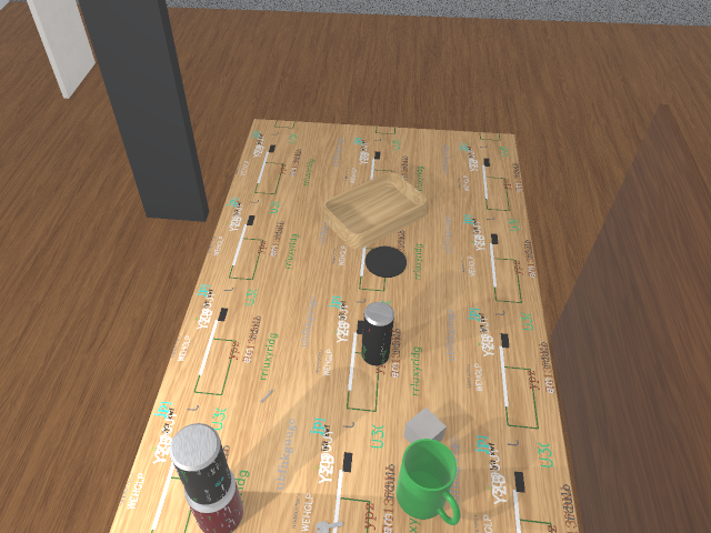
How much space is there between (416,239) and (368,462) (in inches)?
21.34

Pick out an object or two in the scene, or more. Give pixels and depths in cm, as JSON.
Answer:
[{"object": "block", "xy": [424, 426], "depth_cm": 98.6}, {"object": "coaster", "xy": [386, 261], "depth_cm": 129.4}, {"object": "can", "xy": [201, 463], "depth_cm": 73.8}]

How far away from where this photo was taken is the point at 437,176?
4.932 feet

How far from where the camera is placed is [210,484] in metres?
0.777

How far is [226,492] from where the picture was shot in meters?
0.827

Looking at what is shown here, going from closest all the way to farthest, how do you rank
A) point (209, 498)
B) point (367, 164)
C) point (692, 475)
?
point (209, 498) → point (692, 475) → point (367, 164)

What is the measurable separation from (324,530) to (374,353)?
0.314 m

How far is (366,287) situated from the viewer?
1249mm

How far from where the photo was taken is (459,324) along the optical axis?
1190 millimetres

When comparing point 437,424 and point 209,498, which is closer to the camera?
point 209,498

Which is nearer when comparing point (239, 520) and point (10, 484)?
point (239, 520)

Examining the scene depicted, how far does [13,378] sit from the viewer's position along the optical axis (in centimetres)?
207.9

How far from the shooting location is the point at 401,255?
51.46 inches

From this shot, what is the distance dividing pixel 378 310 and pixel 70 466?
4.590 feet

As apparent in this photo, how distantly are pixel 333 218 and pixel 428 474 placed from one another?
596 millimetres

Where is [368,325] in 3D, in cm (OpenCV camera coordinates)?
(2.2, 10.4, 103.4)

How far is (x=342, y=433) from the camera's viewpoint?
102.3 centimetres

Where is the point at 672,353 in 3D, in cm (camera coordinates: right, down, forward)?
(71.2, 19.6, 137.8)
